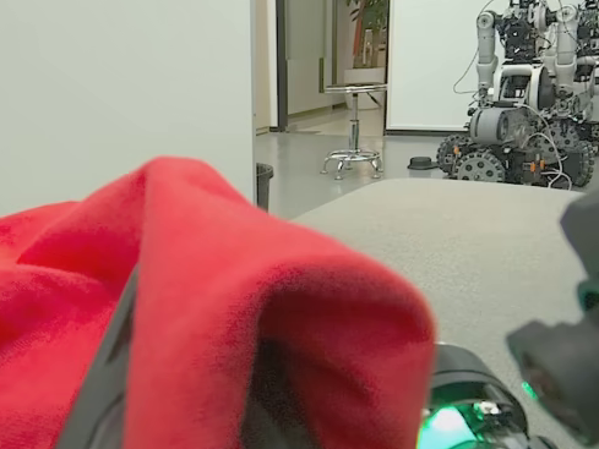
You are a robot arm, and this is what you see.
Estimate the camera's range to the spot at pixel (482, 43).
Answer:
305.5 centimetres
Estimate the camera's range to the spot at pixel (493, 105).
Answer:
280.9 centimetres
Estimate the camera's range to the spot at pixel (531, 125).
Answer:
286.8 centimetres
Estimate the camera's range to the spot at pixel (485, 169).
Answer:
274.7 centimetres
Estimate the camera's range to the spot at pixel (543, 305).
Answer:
71.6 centimetres
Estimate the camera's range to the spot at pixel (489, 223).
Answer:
103.0 centimetres
